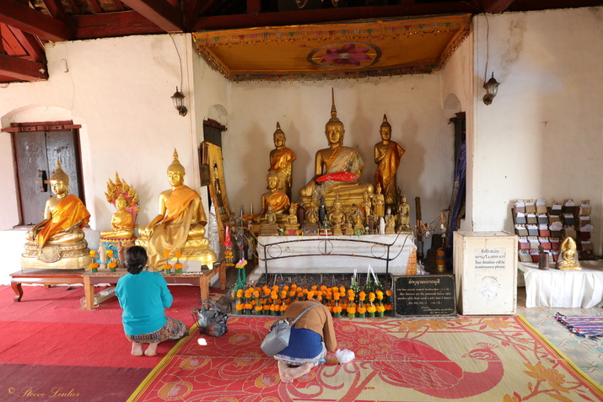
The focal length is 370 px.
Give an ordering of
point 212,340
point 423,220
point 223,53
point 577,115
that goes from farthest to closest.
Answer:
point 423,220 → point 223,53 → point 577,115 → point 212,340

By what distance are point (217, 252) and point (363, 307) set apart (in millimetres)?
2876

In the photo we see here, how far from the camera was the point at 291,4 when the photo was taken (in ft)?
21.3

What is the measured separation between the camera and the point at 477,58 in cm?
502

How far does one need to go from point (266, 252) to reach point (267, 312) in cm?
146

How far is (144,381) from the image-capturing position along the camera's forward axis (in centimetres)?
302

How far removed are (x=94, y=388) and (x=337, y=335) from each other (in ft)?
7.09

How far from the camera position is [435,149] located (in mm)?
7141

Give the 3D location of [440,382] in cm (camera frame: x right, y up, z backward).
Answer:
(109, -142, -289)

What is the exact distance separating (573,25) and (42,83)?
7.70m

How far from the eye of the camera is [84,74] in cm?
567

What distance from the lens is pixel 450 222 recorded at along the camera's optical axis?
20.4 ft

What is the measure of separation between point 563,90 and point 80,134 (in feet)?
23.6

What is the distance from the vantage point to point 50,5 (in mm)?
5297

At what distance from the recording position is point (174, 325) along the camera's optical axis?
3.68 meters

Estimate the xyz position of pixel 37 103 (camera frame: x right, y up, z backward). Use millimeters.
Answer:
(-4149, 1538, -5797)

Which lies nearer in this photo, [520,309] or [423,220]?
[520,309]

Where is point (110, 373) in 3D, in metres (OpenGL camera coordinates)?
(-1.64, -1.48, -3.17)

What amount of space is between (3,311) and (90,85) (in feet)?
11.1

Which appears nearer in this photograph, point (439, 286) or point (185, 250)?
point (439, 286)

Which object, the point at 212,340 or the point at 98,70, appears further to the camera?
the point at 98,70

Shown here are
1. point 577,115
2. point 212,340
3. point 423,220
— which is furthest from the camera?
point 423,220

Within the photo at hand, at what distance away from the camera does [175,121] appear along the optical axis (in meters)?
5.57
